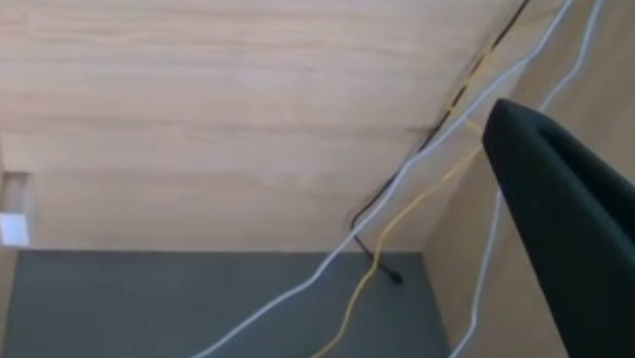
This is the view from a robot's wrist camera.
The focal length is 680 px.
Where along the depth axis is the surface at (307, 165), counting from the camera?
It's about 100.8 cm away.
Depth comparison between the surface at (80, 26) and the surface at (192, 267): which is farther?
The surface at (192, 267) is the more distant one.
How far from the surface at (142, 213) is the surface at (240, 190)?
15.3 cm or so.
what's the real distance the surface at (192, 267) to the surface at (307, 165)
Around 25.2 cm, point to point.
